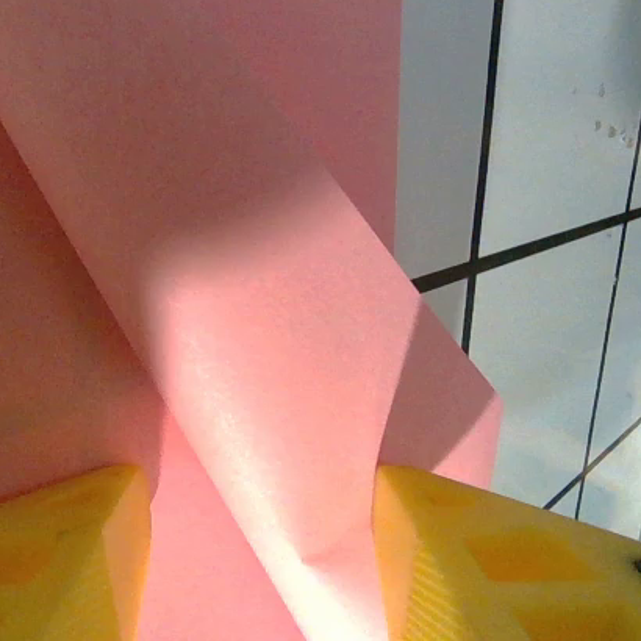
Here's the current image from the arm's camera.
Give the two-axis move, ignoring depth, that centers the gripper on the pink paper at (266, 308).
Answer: Right: 1 mm; up: 35 mm.
